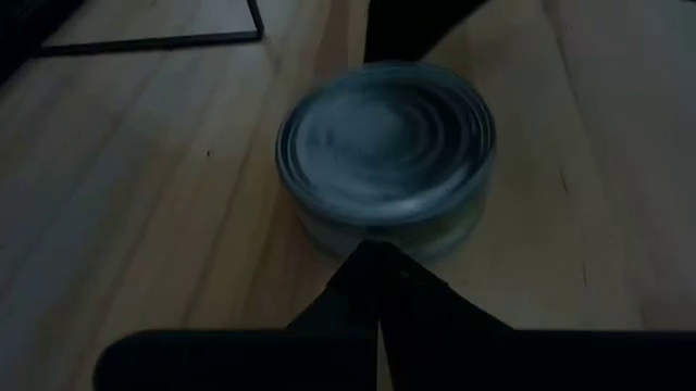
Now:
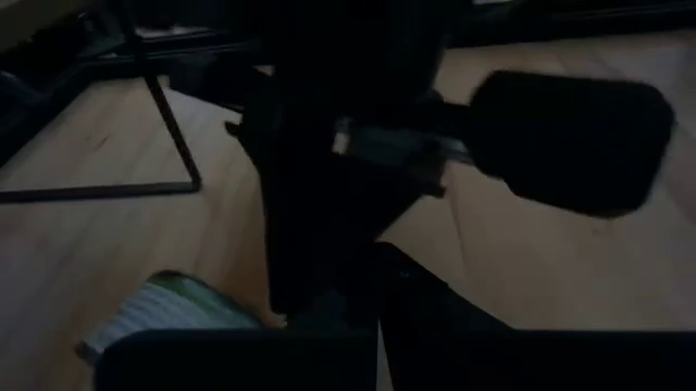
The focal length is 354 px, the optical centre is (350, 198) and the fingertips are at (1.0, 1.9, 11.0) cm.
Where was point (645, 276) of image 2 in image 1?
out of view
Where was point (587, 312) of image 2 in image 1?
out of view
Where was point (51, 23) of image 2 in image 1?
out of view
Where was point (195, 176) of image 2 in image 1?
[257, 24]
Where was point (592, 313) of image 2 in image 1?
out of view
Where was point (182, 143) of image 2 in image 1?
out of view
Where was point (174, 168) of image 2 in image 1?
[237, 18]
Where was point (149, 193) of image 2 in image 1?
[211, 43]
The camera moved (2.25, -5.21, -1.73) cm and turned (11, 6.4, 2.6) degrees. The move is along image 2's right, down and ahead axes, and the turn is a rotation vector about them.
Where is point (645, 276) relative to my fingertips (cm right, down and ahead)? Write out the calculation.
In image 1: out of view, so can't triangulate
Depth ≈ 18.1 cm
Right of the camera ≈ 15.3 cm
Down from the camera ≈ 4.0 cm
Offset = (right, down, depth) - fingertips = (15.3, 4.0, 18.1) - (1.0, 1.9, 11.0) = (14.3, 2.1, 7.1) cm
If I closed now, would that point be between the fingertips? no
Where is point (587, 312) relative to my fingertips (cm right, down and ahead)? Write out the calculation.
In image 1: out of view, so can't triangulate
Depth ≈ 17.2 cm
Right of the camera ≈ 11.7 cm
Down from the camera ≈ 5.6 cm
Offset = (right, down, depth) - fingertips = (11.7, 5.6, 17.2) - (1.0, 1.9, 11.0) = (10.7, 3.7, 6.2) cm
If I closed now, would that point be between the fingertips? no
